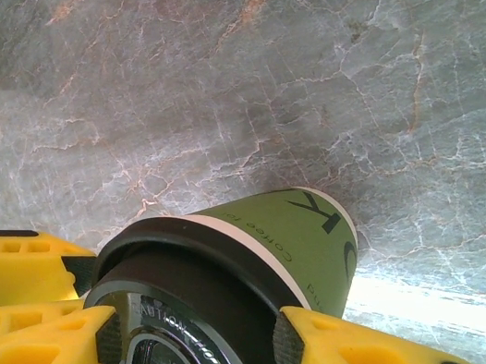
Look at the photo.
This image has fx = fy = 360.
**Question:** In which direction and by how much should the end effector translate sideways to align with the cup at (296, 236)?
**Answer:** 3.6cm to the right.

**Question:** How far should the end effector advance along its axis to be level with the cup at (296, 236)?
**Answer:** Roughly 4.4cm.

